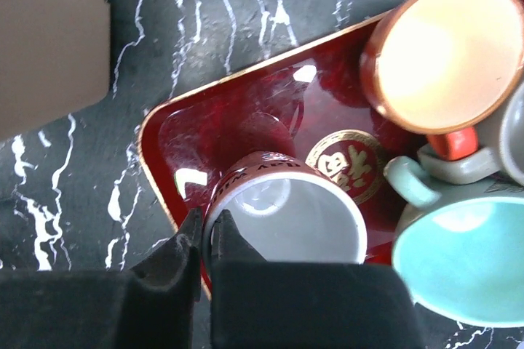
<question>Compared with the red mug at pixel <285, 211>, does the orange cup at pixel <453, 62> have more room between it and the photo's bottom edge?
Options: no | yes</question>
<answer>yes</answer>
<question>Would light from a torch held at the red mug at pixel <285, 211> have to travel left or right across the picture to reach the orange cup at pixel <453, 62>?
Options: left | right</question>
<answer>right</answer>
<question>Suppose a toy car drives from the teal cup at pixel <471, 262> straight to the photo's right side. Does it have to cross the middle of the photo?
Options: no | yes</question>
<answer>no</answer>
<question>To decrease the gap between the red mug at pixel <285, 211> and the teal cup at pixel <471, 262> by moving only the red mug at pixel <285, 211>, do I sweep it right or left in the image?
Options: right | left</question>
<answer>right</answer>
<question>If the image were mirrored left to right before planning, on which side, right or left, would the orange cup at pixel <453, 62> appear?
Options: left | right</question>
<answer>left</answer>
